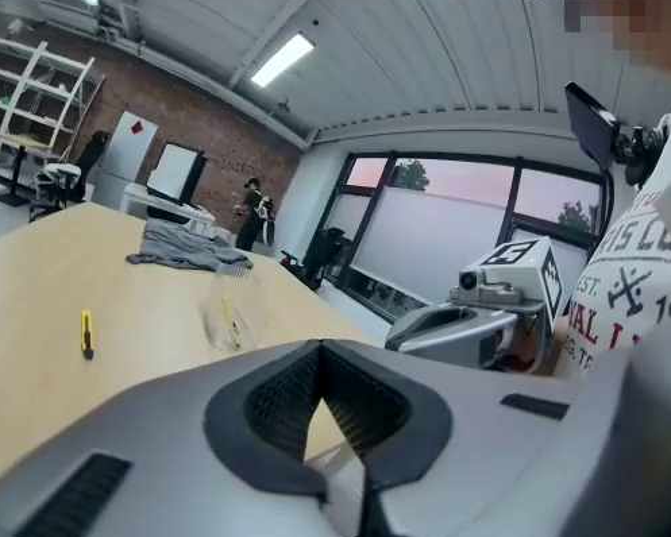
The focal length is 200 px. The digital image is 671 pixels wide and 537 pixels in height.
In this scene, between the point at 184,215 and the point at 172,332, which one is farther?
the point at 184,215

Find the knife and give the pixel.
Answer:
(87, 332)

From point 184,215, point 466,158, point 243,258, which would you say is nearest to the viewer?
point 243,258

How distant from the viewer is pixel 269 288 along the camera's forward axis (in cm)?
74.5

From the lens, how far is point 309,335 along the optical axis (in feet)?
1.833

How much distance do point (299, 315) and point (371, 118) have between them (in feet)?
10.387

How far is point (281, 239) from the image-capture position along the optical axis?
382.8cm

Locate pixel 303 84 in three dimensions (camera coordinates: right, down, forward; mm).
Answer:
(-427, -2621, 2204)

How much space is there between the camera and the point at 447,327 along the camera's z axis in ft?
0.467

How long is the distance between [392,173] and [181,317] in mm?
3141

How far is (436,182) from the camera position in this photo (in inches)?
93.00

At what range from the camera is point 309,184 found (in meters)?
3.586

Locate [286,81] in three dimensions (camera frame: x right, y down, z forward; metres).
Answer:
(-0.677, -2.725, 2.208)

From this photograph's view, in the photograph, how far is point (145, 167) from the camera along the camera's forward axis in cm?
223.0

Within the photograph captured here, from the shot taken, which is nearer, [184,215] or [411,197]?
[184,215]

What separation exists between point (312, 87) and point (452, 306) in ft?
10.913

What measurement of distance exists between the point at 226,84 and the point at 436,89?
329.4cm

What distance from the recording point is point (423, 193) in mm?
2456
